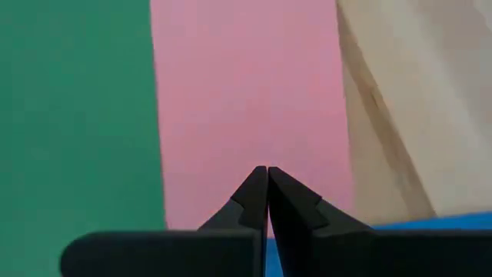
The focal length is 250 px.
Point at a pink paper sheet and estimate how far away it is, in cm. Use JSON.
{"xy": [248, 62], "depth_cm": 15.8}
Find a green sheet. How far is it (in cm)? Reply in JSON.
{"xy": [81, 184], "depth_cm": 14.2}
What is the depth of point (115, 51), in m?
0.164
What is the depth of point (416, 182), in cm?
13.5
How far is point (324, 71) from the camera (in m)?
0.154
